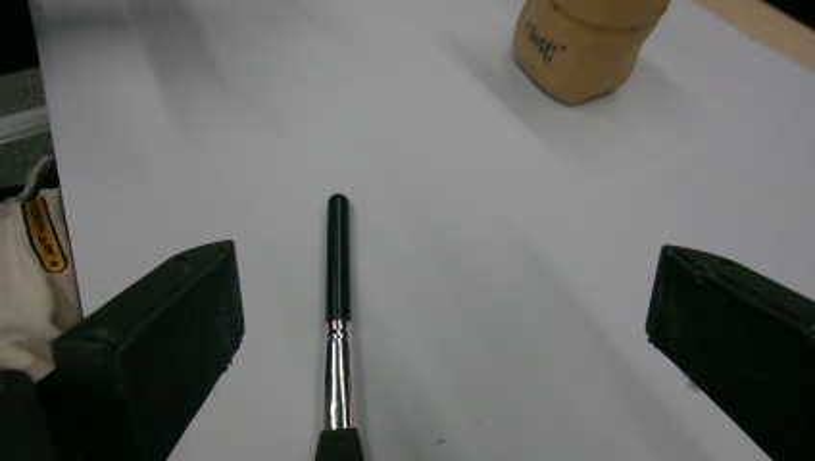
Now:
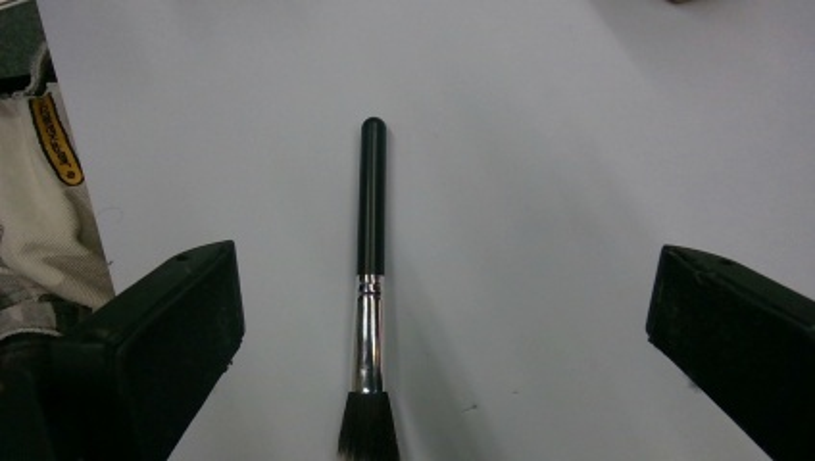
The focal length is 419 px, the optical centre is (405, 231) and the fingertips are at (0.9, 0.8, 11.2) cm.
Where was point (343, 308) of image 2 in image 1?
[312, 357]
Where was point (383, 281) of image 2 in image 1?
[350, 327]
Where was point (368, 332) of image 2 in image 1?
[336, 373]
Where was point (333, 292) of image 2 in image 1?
[303, 346]
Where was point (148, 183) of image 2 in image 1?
[134, 258]
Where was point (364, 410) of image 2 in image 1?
[335, 445]
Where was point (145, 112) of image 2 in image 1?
[137, 199]
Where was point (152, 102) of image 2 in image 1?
[144, 191]
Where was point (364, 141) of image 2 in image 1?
[330, 212]
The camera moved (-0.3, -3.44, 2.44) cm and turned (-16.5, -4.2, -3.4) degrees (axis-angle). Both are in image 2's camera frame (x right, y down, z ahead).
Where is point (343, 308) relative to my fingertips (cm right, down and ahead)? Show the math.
Same point in image 1: (312, 357)
Lens distortion: small
With the camera's turn undone = (312, 357) rotated by (16.5, 4.2, 3.4) degrees = (344, 227)
Disparity in y = 227 − 308 = -81 px
Pixels from centre = 227 − 231 = -4 px
Depth = (focal length × move down − pixels from centre × move ahead) ÷ disparity = (419 × (-3.44) − (-4) × 2.44) ÷ (-81) = (-1441.36 − (-9.76)) ÷ (-81) = -1431.6 ÷ (-81) = 17.7 cm
Right of the camera = (x − centre x) × depth ÷ focal length = (343 − 405) × 17.7 ÷ 419 = -2.6 cm
Down from the camera = (y − centre y) × depth ÷ focal length = (308 − 231) × 17.7 ÷ 419 = 3.3 cm
From the fingertips = (right, down, depth) − fingertips = (-2.6, 3.3, 17.7) − (0.9, 0.8, 11.2) = (-3.5, 2.5, 6.5) cm
Between the fingers? no
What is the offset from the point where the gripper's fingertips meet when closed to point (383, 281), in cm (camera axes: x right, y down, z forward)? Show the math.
Same point in image 1: (350, 327)
Lens distortion: small
With the camera's turn undone = (350, 327) rotated by (16.5, 4.2, 3.4) degrees = (380, 202)
Disparity in y = 202 − 281 = -79 px
Pixels from centre = 202 − 231 = -29 px
Depth = (focal length × move down − pixels from centre × move ahead) ÷ disparity = (419 × (-3.44) − (-29) × 2.44) ÷ (-79) = (-1441.36 − (-70.76)) ÷ (-79) = -1370.6 ÷ (-79) = 17.3 cm
Right of the camera = (x − centre x) × depth ÷ focal length = (383 − 405) × 17.3 ÷ 419 = -0.9 cm
Down from the camera = (y − centre y) × depth ÷ focal length = (281 − 231) × 17.3 ÷ 419 = 2.1 cm
From the fingertips = (right, down, depth) − fingertips = (-0.9, 2.1, 17.3) − (0.9, 0.8, 11.2) = (-1.8, 1.3, 6.1) cm
Between the fingers? no
